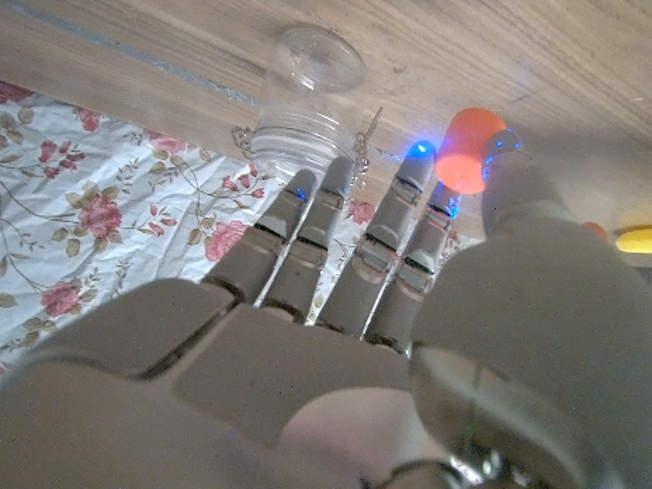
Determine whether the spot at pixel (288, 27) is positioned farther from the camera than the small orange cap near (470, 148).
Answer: Yes.
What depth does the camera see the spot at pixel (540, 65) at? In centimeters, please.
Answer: 19.0 centimeters.
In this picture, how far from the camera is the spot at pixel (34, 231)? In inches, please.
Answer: 20.8 inches.
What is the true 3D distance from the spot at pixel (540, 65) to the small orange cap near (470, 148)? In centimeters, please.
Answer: 13.4 centimeters.
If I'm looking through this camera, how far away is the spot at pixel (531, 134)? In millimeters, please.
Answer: 265 millimeters.
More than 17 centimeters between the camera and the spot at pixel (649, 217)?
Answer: Yes.
